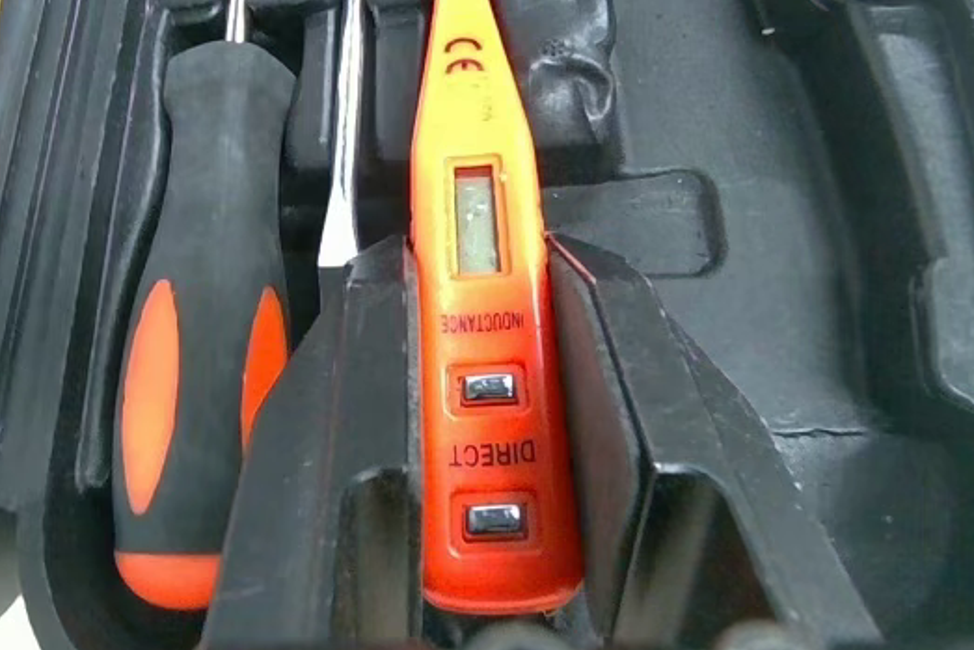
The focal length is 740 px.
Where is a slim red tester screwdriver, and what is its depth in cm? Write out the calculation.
Location: (472, 241)
Edge pixels: (414, 255), (546, 251)
Apparent span = sqrt((546 - 414)^2 + (255 - 251)^2) = 132 px
Physical span: about 1.6 cm
Depth = focal length * physical span / apparent span = 740 * 1.6 / 132 = 9.0 cm
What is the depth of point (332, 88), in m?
0.126
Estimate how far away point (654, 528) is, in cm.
6.1
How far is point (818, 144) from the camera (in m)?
0.121
